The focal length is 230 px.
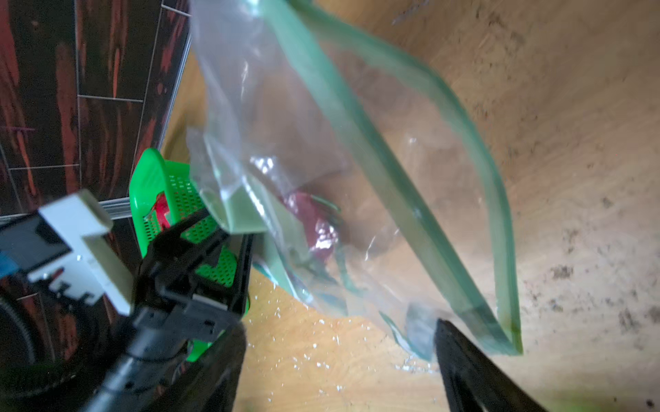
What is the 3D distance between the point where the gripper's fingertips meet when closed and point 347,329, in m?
0.246

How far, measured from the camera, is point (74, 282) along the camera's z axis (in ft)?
0.531

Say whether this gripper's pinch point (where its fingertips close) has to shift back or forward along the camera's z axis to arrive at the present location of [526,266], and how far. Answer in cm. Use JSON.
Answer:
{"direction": "forward", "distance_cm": 9.0}

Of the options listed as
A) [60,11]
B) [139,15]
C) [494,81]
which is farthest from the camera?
[139,15]

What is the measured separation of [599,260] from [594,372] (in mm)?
80

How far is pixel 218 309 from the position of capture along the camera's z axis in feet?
0.594

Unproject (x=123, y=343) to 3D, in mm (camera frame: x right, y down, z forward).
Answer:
(-164, 101, 179)

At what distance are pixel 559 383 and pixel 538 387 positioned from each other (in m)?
0.015

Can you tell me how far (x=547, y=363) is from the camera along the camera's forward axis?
18.6 cm

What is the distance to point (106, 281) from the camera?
0.163 meters

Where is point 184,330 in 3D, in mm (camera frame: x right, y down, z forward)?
(-119, 93, 182)

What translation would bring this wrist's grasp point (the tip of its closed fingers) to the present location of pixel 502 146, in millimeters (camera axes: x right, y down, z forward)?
(134, -93, 89)

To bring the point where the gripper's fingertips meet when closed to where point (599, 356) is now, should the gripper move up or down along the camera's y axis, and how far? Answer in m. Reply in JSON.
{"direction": "down", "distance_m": 0.053}

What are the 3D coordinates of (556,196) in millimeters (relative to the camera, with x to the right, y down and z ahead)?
(163, -5, 169)

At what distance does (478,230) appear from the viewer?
203mm

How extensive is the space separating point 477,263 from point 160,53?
675 millimetres

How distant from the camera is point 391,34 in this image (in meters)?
0.223

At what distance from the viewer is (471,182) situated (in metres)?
0.201

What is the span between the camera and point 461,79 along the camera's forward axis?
0.637ft

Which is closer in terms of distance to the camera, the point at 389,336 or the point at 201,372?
the point at 201,372

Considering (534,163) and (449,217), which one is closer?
(534,163)

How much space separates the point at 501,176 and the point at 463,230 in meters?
0.052

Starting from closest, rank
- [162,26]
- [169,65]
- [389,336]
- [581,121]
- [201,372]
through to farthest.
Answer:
[201,372] → [581,121] → [389,336] → [162,26] → [169,65]

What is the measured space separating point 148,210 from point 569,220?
72.9 cm

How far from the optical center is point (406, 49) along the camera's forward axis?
0.217 meters

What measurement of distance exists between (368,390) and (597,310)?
0.850 ft

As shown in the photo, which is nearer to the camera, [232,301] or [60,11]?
[232,301]
